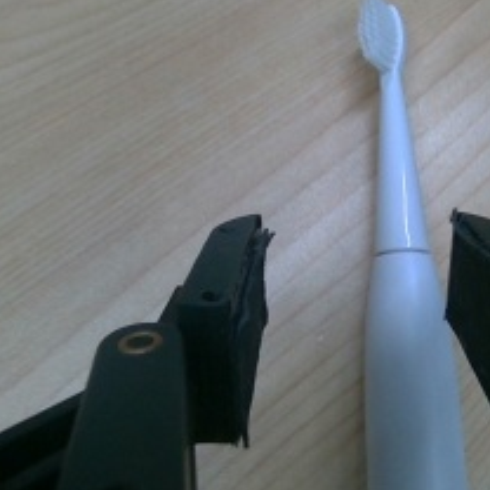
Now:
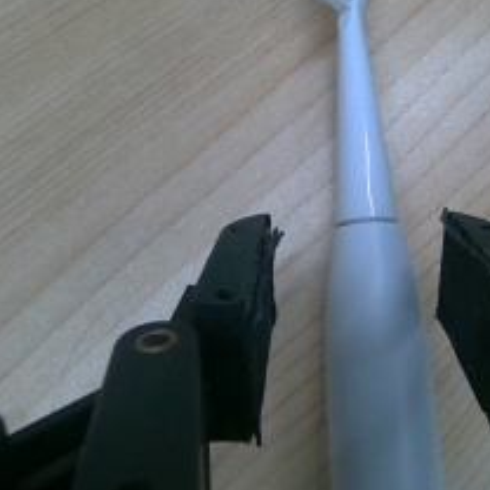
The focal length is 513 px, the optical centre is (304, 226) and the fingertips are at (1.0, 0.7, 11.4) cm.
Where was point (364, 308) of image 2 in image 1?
[400, 326]
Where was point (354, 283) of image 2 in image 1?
[391, 305]
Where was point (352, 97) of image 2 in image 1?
[392, 142]
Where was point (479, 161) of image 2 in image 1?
out of view
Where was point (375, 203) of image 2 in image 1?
[411, 236]
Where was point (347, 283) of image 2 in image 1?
[385, 305]
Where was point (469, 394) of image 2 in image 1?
[484, 400]
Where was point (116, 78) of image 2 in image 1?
[184, 119]
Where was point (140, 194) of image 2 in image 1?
[201, 221]
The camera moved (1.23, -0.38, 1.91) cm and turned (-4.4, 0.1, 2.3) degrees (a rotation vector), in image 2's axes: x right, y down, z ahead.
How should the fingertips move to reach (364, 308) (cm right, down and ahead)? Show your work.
Same point in image 1: (400, 326)
Lens distortion: small
With the camera's turn undone = (400, 326) rotated by (4.4, -0.1, -2.3) degrees = (401, 282)
Shift in x = 401 - 364 = 37 px
Pixels from centre = 401 - 304 = 97 px
Depth = (focal length × move right - pixels from centre × move ahead) / shift = (513 × 1.23 - 97 × 1.91) / 37 = (630.99 - 185.27) / 37 = 445.72 / 37 = 12.0 cm
Right of the camera = (x - centre x) × depth / focal length = (364 - 304) × 12.0 / 513 = 1.4 cm
Down from the camera = (y - centre y) × depth / focal length = (308 - 226) × 12.0 / 513 = 1.9 cm
From the fingertips = (right, down, depth) - fingertips = (1.4, 1.9, 12.0) - (1.0, 0.7, 11.4) = (0.4, 1.2, 0.6) cm
Would the fingertips close on that exact spot? maybe
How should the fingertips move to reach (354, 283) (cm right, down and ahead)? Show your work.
Same point in image 1: (391, 305)
Lens distortion: small
With the camera's turn undone = (391, 305) rotated by (4.4, -0.1, -2.3) degrees = (392, 262)
Shift in x = 392 - 354 = 38 px
Pixels from centre = 392 - 304 = 88 px
Depth = (focal length × move right - pixels from centre × move ahead) / shift = (513 × 1.23 - 88 × 1.91) / 38 = (630.99 - 168.08) / 38 = 462.91 / 38 = 12.2 cm
Right of the camera = (x - centre x) × depth / focal length = (354 - 304) × 12.2 / 513 = 1.2 cm
Down from the camera = (y - centre y) × depth / focal length = (283 - 226) × 12.2 / 513 = 1.4 cm
From the fingertips = (right, down, depth) - fingertips = (1.2, 1.4, 12.2) - (1.0, 0.7, 11.4) = (0.2, 0.7, 0.8) cm
Would the fingertips close on that exact spot? maybe
